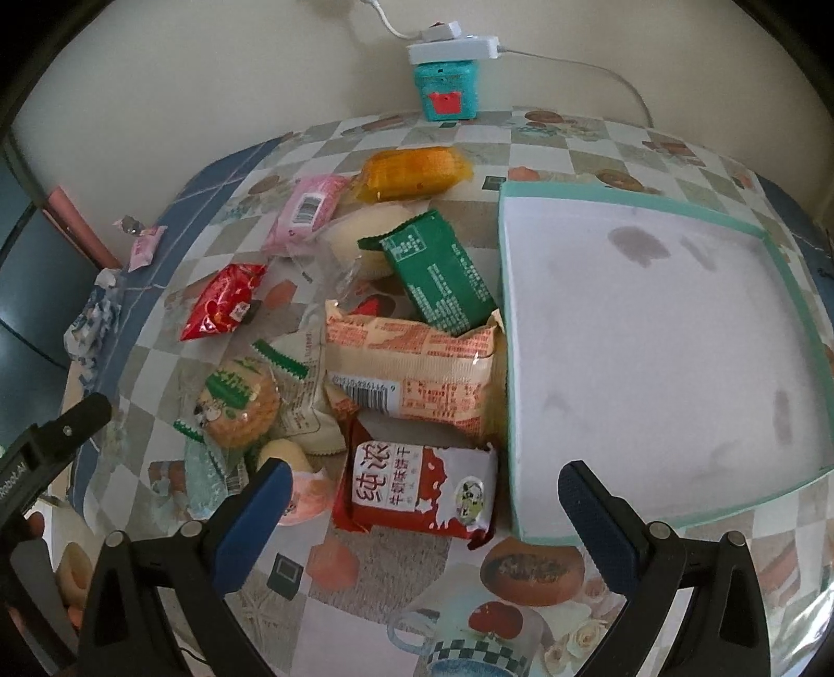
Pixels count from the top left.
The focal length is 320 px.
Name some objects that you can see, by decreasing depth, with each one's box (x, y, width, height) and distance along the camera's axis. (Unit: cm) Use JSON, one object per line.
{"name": "pink snack package", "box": [261, 174, 89, 81], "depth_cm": 23.4}
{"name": "yellow snack package", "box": [357, 146, 117, 57], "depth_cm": 22.7}
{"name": "red candy wrapper", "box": [180, 264, 87, 77], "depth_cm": 20.3}
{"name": "beige snack package", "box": [320, 200, 110, 80], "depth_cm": 19.1}
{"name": "green snack package", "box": [358, 210, 139, 127], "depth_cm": 17.0}
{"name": "beige snack package", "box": [269, 323, 77, 132], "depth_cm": 16.6}
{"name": "round packaged cookie", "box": [194, 358, 86, 92], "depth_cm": 14.3}
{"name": "beige snack package", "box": [326, 301, 180, 141], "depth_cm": 14.0}
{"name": "red white snack package", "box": [351, 441, 146, 98], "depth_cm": 12.9}

